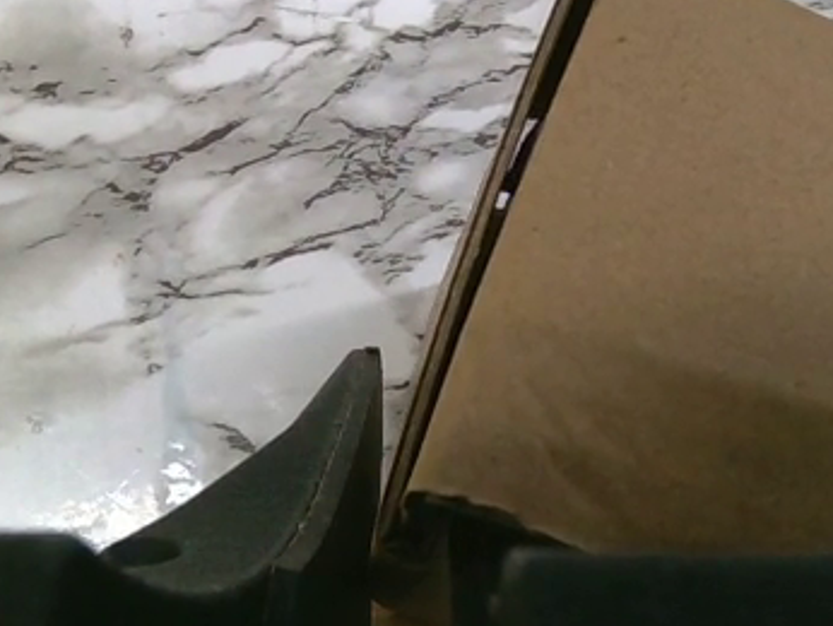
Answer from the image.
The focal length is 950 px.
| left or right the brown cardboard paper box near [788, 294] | Right |
